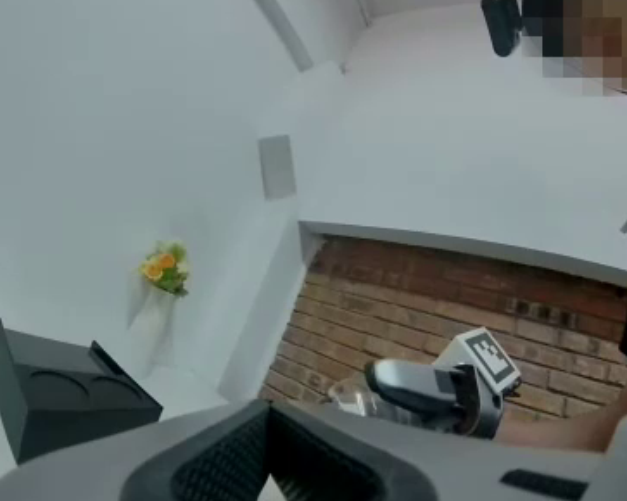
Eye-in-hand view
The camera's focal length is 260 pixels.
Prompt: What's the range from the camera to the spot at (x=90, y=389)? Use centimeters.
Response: 23.5 cm

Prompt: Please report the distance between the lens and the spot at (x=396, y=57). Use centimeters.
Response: 117.9 cm

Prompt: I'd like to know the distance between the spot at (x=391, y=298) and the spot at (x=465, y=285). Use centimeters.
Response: 23.0 cm

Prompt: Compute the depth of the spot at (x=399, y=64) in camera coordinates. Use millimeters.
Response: 1141 mm

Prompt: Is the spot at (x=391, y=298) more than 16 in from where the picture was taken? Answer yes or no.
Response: yes

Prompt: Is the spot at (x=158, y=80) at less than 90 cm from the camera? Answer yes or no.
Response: yes

